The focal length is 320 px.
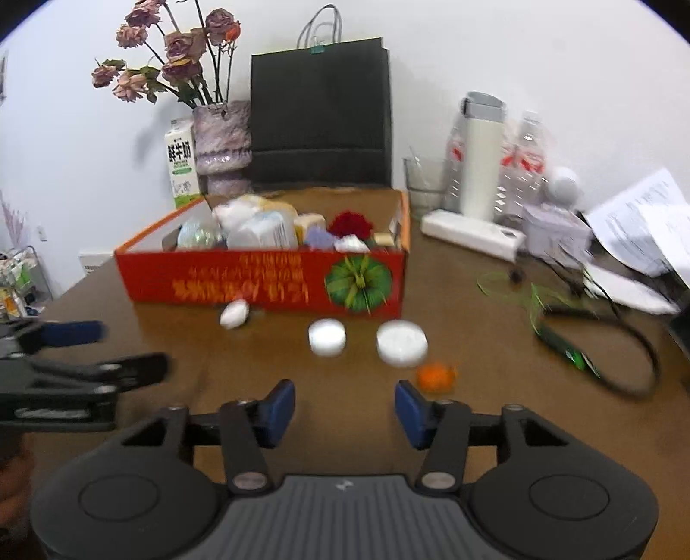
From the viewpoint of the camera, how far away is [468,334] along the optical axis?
0.27m

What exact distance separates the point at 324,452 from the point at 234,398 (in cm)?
8.1

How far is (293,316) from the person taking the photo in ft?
0.99

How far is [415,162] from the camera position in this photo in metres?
0.51

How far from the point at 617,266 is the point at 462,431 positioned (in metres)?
0.54

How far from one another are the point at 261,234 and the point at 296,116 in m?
0.30

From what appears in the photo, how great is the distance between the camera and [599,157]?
0.44 meters

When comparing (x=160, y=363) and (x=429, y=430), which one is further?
(x=160, y=363)

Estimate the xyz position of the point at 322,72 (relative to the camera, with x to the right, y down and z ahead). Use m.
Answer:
(-0.042, -0.398, 0.429)

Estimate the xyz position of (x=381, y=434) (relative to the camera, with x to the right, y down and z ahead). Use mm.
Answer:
(22, 79, 191)

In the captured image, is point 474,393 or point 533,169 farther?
point 533,169

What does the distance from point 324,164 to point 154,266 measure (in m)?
0.35

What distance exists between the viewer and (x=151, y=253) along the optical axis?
0.28 metres

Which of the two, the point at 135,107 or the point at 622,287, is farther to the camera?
the point at 135,107

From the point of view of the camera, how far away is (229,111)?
493 mm

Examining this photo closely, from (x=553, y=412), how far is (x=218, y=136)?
648 mm

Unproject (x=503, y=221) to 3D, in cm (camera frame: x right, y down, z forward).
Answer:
(28.4, -15.9, 51.6)

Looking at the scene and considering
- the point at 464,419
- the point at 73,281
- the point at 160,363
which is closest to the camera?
the point at 464,419

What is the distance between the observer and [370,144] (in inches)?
18.74

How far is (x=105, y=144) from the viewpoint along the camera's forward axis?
2.252 ft

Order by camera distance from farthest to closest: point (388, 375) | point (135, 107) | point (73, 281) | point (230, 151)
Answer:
point (73, 281)
point (135, 107)
point (230, 151)
point (388, 375)

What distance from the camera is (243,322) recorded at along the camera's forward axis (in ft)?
0.95

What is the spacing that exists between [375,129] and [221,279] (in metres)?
0.35
